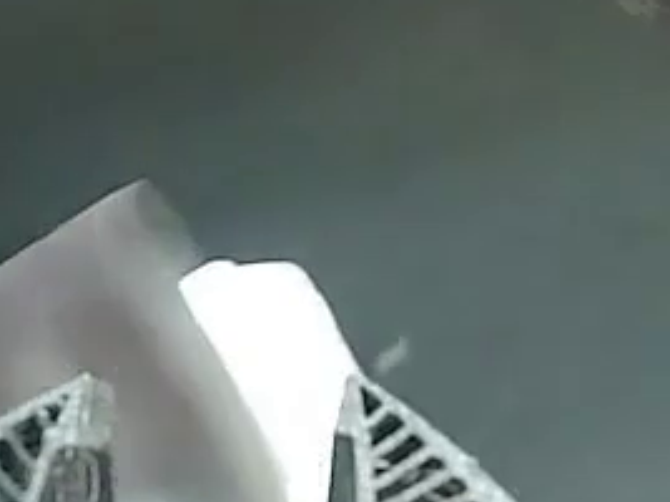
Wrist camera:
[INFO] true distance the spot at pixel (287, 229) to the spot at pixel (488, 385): 0.081 m
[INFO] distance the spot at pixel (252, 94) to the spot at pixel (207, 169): 0.037 m
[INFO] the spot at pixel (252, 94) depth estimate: 0.408 m
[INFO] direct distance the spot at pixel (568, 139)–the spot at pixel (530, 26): 0.051 m
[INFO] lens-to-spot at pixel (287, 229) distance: 0.385 m
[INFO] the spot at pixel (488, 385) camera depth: 0.376 m
